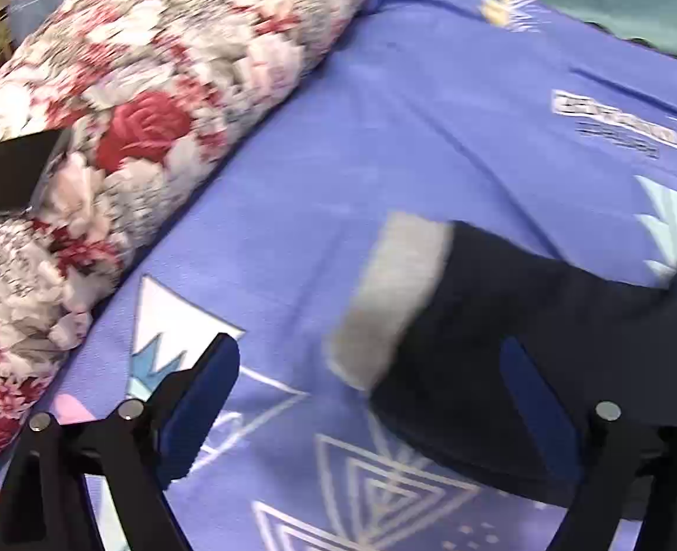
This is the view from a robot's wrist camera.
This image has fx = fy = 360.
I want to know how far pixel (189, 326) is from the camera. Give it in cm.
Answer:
23.7 cm
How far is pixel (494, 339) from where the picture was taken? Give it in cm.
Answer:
18.0 cm
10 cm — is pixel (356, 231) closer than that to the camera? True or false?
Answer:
false
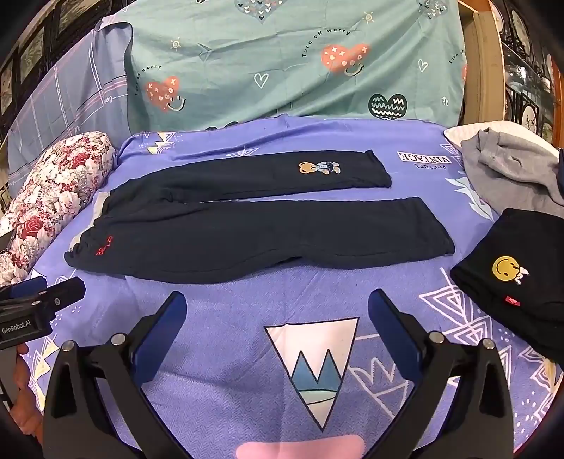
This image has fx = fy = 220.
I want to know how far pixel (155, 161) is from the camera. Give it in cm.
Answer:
53.9 cm
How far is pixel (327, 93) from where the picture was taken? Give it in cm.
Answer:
56.3 cm
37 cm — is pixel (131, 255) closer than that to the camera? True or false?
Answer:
true
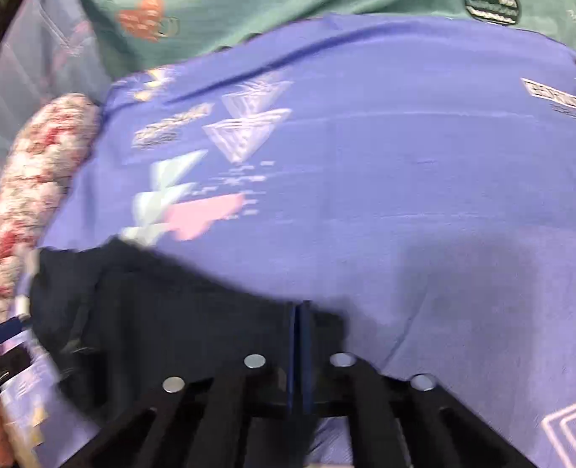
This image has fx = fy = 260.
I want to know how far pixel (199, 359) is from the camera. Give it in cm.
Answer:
13.4 cm
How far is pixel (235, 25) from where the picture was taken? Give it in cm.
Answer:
41.8 cm
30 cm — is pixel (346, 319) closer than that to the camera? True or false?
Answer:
true
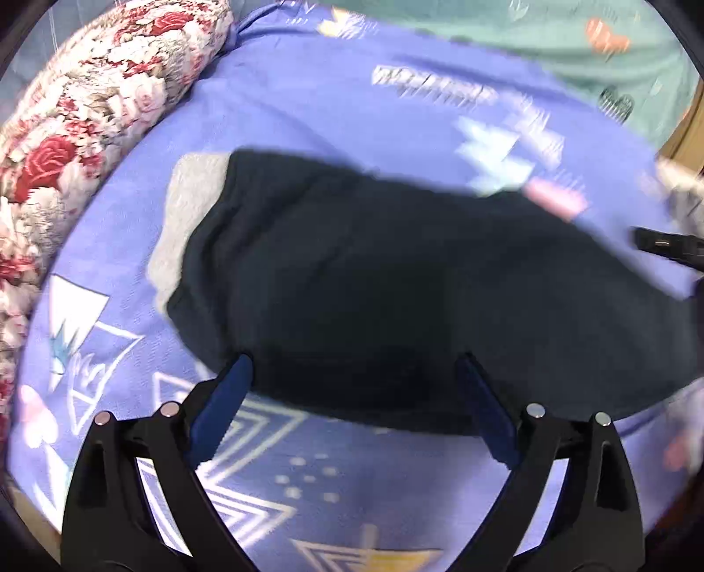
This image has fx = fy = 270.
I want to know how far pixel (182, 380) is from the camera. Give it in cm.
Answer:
12.5 cm
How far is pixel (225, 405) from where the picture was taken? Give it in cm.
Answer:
8.1 cm
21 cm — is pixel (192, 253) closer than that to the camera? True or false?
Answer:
true
